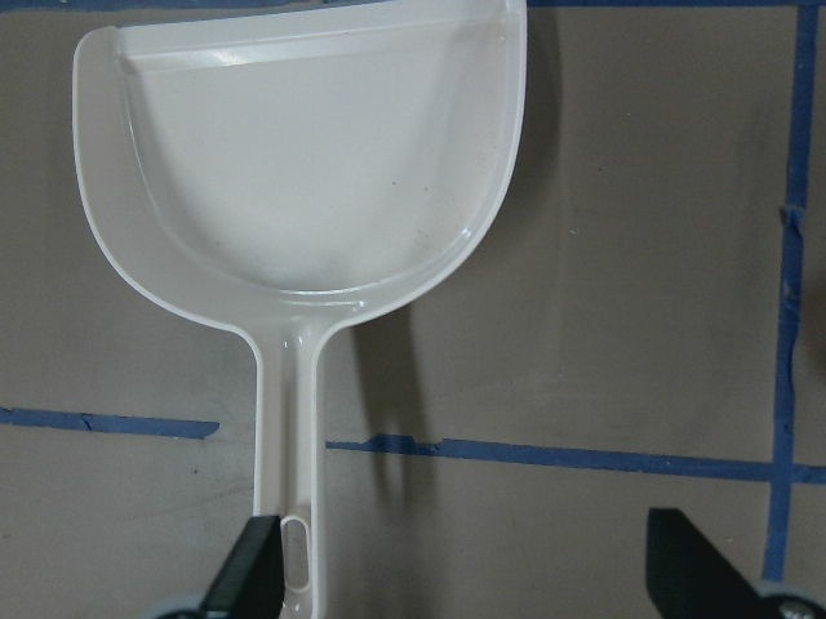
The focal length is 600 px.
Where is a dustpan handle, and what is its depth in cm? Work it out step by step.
Location: (288, 419)
Edge pixels: (254, 474), (321, 473)
Size in the image = sqrt((321 - 254)^2 + (474 - 473)^2) = 67 px
Actual size: about 2.9 cm
Depth = focal length * actual size / size in the image = 600 * 2.9 / 67 = 26.0 cm
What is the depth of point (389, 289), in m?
0.30
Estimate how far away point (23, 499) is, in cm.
34.0
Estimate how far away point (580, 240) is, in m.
0.30
